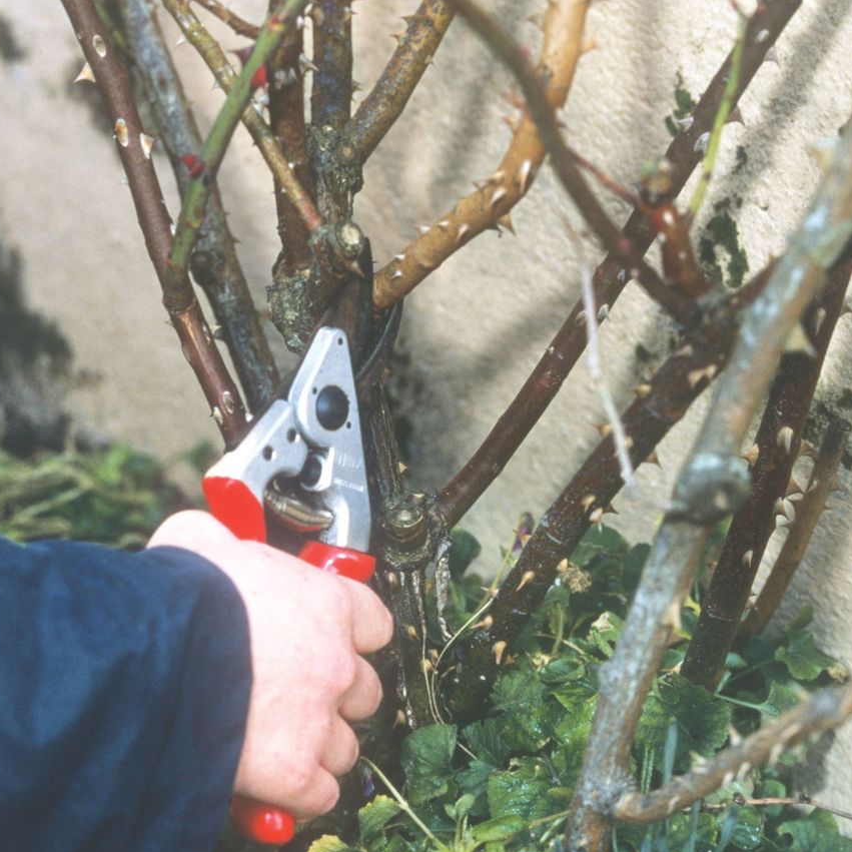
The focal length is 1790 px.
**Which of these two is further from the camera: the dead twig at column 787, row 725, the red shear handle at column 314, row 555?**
the red shear handle

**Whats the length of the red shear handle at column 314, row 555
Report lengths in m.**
0.127 m

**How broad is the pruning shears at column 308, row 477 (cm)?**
5.6 cm

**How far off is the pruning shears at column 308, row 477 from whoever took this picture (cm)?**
67.0 cm

